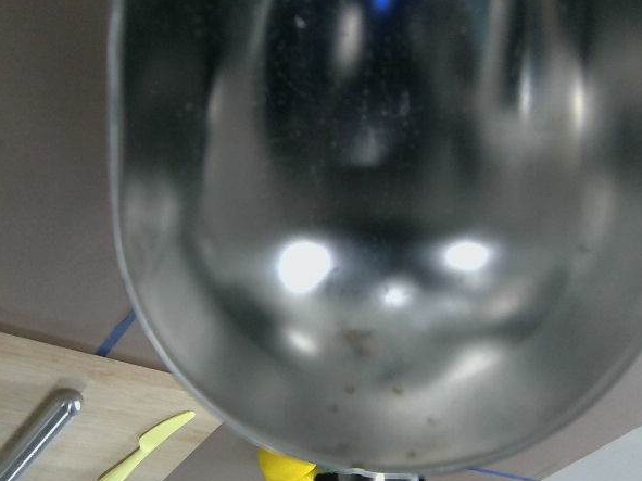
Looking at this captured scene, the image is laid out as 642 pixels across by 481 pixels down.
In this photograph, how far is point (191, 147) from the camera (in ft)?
0.447

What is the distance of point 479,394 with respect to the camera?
0.125m

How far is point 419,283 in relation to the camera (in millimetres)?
130

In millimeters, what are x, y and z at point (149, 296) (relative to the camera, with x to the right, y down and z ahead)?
(-45, 15, 131)

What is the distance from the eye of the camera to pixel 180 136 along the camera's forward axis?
136 mm

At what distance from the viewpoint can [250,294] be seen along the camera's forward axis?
0.130 metres

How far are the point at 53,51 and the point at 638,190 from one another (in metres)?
0.287

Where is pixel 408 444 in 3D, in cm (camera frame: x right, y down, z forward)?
(2.1, 4.8, 11.9)

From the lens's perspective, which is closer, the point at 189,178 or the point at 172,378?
the point at 189,178

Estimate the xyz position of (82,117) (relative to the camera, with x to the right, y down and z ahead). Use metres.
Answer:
(-0.144, -0.074, 0.304)

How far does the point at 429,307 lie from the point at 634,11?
0.092 m

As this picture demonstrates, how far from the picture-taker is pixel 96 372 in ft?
1.469

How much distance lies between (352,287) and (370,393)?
26mm

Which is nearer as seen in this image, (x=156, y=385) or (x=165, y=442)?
(x=156, y=385)

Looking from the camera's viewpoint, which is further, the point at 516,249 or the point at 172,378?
the point at 172,378

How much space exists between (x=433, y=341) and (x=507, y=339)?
0.020 metres

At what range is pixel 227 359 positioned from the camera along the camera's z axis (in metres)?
0.126

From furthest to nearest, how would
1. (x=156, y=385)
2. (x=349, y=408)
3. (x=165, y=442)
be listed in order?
1. (x=165, y=442)
2. (x=156, y=385)
3. (x=349, y=408)

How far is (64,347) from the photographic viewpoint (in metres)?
0.438

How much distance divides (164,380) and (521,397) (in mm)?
417

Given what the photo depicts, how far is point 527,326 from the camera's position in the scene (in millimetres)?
131

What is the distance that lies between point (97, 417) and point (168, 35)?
1.507ft

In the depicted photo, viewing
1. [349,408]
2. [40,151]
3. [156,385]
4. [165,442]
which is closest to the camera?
[349,408]
